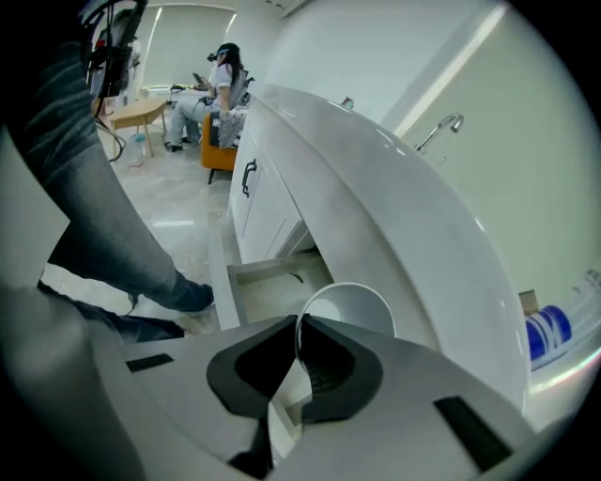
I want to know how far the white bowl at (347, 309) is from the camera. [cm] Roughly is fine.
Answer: 13
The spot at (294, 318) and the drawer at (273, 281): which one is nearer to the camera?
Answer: spot at (294, 318)
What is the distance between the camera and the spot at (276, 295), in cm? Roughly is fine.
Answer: 26
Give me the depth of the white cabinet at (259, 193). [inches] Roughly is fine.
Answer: 15
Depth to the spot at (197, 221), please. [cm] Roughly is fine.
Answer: 78
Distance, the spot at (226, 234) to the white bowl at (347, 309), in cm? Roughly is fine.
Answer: 88
